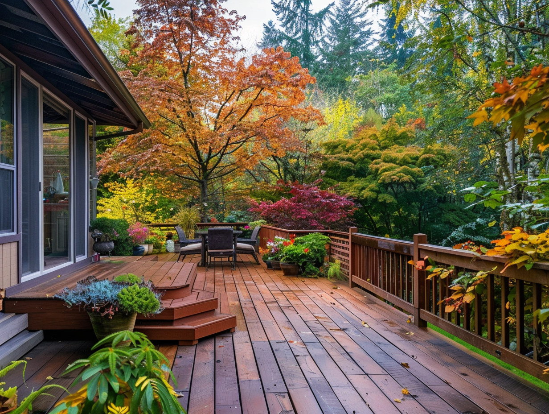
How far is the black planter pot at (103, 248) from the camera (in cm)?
514.8
